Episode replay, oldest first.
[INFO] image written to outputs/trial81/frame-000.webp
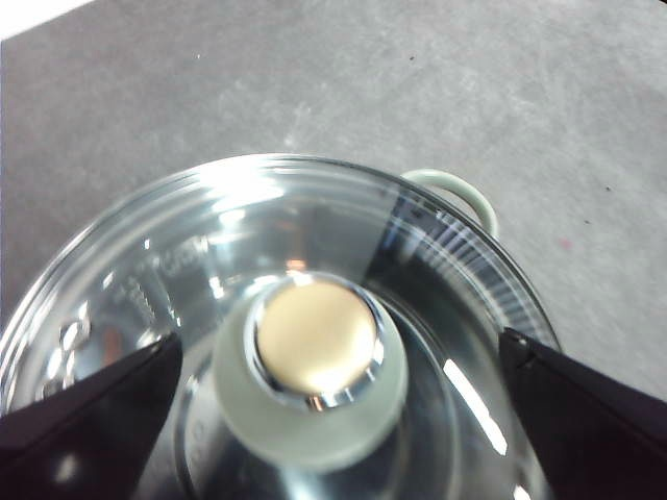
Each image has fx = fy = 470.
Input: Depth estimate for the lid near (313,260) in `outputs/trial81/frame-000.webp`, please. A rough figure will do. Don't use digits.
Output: Eleven inches.
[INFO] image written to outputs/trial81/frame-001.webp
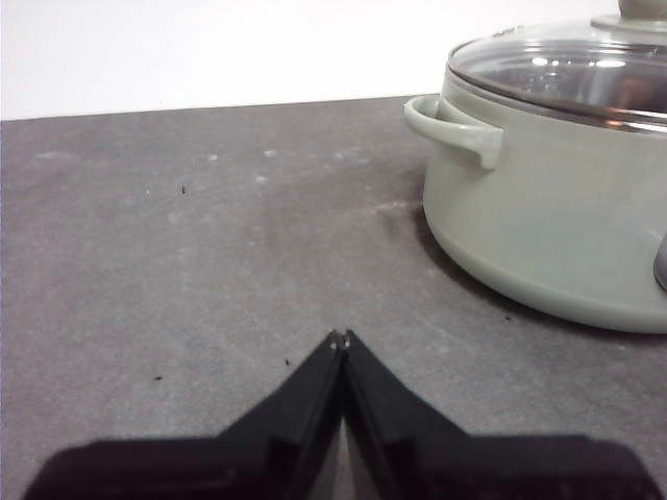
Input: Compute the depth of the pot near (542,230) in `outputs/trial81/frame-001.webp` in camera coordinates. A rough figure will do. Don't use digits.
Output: Ten inches.
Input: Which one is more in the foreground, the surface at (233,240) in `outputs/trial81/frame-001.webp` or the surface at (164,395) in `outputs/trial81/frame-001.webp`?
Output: The surface at (164,395) in `outputs/trial81/frame-001.webp`.
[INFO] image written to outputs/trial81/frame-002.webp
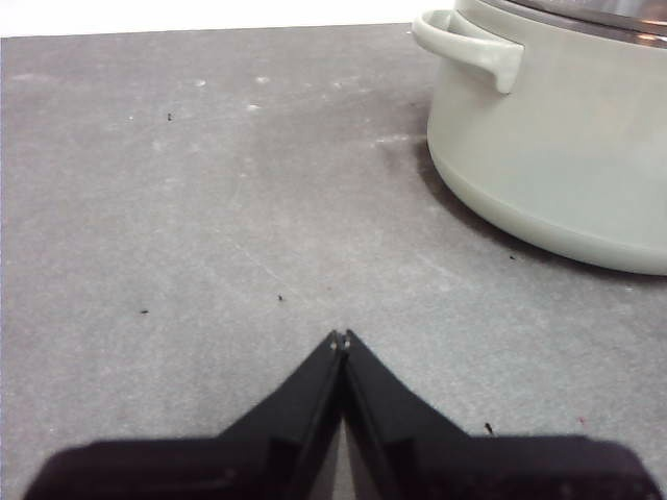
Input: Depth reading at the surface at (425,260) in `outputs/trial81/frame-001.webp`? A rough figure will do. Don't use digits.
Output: Fourteen inches.
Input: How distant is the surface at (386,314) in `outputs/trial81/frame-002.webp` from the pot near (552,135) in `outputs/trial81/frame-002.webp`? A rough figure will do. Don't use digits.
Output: Five inches.
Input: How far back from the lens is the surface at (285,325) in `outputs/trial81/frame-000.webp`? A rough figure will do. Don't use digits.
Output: Six inches.
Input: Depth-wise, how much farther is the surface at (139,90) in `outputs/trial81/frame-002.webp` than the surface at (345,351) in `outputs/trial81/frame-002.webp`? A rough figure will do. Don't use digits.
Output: Fourteen inches.
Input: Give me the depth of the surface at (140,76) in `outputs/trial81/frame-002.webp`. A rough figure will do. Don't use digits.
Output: Twenty inches.
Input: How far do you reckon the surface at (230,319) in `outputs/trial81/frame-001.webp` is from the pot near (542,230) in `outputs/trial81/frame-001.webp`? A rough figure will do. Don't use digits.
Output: Eight inches.
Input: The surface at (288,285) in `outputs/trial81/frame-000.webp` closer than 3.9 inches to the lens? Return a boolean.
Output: False
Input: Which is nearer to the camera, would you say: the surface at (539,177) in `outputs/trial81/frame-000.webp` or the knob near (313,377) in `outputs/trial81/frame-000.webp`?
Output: The knob near (313,377) in `outputs/trial81/frame-000.webp`.
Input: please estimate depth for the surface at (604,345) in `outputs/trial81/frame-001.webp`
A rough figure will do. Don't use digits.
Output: Eleven inches.
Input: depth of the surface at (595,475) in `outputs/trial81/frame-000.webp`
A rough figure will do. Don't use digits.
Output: Four inches.
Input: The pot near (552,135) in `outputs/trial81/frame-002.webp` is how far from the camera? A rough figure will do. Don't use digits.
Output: Nine inches.
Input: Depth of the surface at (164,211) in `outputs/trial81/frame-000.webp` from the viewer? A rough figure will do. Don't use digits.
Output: Nine inches.
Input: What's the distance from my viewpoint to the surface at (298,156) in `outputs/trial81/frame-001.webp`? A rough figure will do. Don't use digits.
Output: Twenty-one inches.
